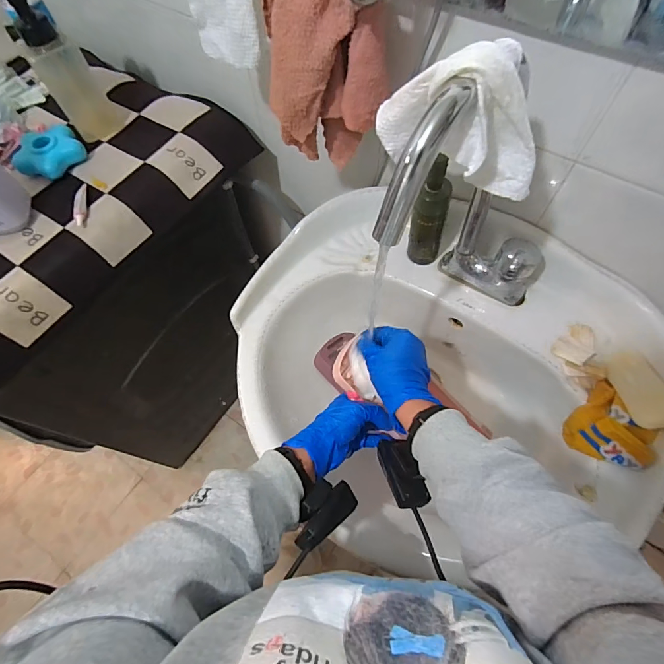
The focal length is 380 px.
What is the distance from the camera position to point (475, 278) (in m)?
0.543

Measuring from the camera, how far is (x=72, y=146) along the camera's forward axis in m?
0.601

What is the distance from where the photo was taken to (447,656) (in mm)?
205

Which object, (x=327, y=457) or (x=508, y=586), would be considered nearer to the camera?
(x=508, y=586)

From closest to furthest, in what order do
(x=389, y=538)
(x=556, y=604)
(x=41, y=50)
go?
(x=556, y=604) < (x=389, y=538) < (x=41, y=50)

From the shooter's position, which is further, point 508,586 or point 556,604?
point 508,586

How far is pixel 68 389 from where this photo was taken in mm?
679

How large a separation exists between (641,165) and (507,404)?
0.340 meters

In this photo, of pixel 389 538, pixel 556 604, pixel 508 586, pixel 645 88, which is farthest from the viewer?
pixel 389 538

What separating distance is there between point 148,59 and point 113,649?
0.931 meters

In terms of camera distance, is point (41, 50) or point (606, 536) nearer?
point (606, 536)

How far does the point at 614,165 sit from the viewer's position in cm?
40.9

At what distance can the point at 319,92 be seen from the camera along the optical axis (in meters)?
0.405

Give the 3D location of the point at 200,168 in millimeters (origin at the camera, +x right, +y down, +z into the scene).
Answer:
(-214, -267, 626)

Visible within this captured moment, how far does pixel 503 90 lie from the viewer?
0.856 feet

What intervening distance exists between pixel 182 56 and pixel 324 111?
502 millimetres

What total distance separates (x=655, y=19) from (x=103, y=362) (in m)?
1.092

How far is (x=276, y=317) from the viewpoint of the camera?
1.908 feet

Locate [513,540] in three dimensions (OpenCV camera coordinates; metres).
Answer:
(0.124, 0.143, 0.262)

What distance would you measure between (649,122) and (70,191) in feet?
2.424

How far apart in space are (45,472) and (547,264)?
4.800ft

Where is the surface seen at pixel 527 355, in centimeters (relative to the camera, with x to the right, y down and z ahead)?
(26.8, 3.2, 52.6)

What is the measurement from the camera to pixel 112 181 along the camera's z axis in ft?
1.960
